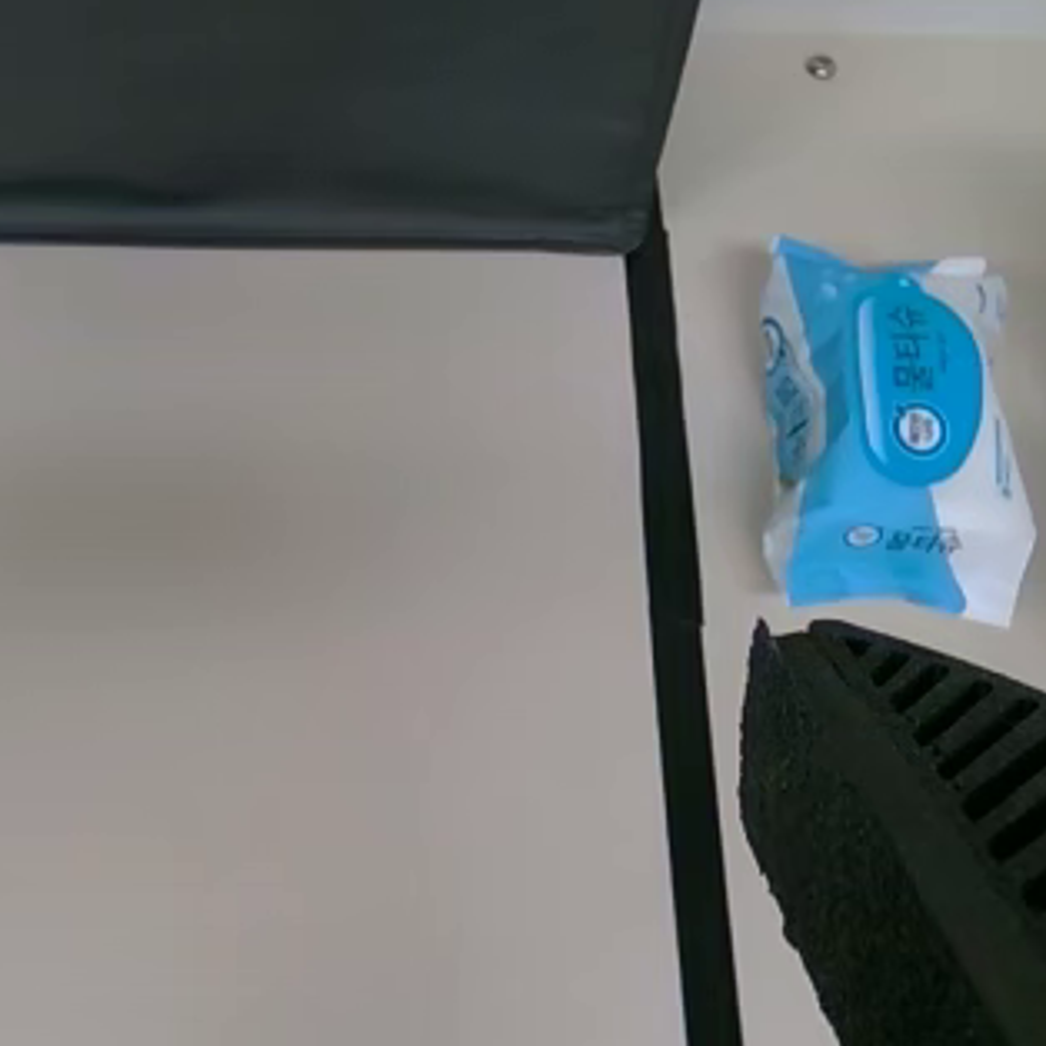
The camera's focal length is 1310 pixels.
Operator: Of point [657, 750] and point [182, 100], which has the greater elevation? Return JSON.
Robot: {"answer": "point [182, 100]"}
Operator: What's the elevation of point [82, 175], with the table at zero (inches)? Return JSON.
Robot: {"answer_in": 1.3}
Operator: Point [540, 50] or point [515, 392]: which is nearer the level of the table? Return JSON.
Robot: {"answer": "point [515, 392]"}
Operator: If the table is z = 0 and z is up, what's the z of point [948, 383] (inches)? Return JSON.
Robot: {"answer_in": 2.4}
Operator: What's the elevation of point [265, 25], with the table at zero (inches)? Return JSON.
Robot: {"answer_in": 4.2}
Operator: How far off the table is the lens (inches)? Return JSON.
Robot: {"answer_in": 17.1}
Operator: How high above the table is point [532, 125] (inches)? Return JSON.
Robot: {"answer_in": 2.5}
